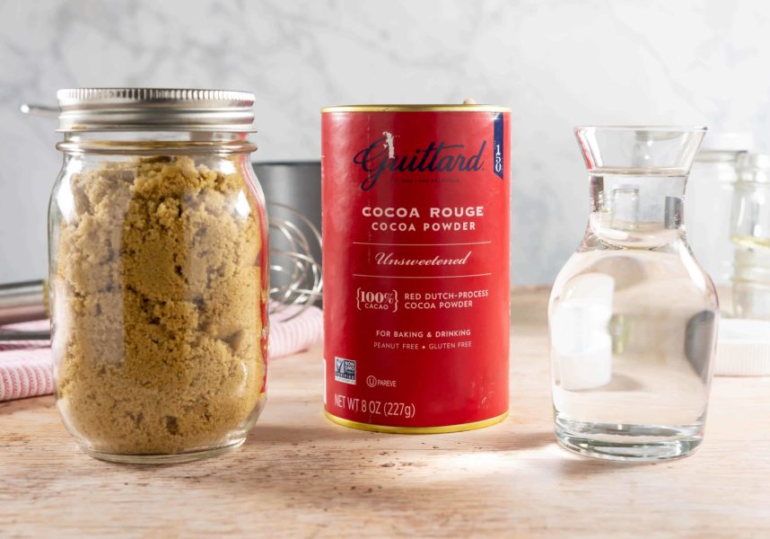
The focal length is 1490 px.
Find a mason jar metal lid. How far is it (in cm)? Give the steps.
Pixel: (155, 110)
Edges: (60, 108), (252, 110)
Apparent size = √((252 - 60)² + (110 - 108)²) = 192 px
Real size ≈ 6.9 cm
Depth = focal length · real size / apparent size = 1490 · 6.9 / 192 = 53.5 cm
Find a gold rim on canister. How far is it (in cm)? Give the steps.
Pixel: (416, 110)
Edges: (321, 110), (510, 110)
Apparent size = 510 - 321 = 189 px
Real size ≈ 7.2 cm
Depth = focal length · real size / apparent size = 1490 · 7.2 / 189 = 56.8 cm
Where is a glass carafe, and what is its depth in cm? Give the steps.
Pixel: (632, 304)
Edges: (629, 458), (640, 127)
Apparent size = √((640 - 629)² + (458 - 127)²) = 331 px
Real size ≈ 12.3 cm
Depth = focal length · real size / apparent size = 1490 · 12.3 / 331 = 55.4 cm
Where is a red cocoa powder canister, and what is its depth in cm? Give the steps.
Pixel: (415, 267)
Edges: (415, 105), (415, 431)
Apparent size = 431 - 105 = 326 px
Real size ≈ 12.8 cm
Depth = focal length · real size / apparent size = 1490 · 12.8 / 326 = 58.5 cm
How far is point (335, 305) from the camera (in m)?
0.60
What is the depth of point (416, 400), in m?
0.59
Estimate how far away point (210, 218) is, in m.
0.54
